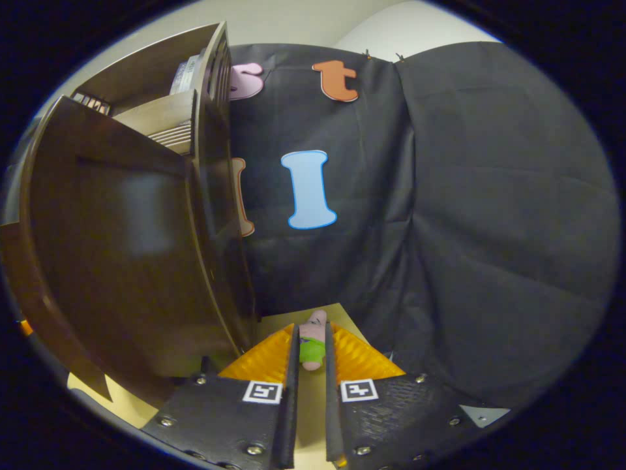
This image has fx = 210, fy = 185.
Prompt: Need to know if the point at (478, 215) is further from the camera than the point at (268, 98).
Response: No

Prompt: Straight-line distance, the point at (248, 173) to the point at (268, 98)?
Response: Roughly 33cm

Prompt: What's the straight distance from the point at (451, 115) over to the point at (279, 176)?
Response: Roughly 67cm

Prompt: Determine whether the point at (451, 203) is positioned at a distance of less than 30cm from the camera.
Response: No

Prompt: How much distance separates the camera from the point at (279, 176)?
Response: Roughly 64cm

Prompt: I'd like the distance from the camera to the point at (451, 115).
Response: Roughly 50cm

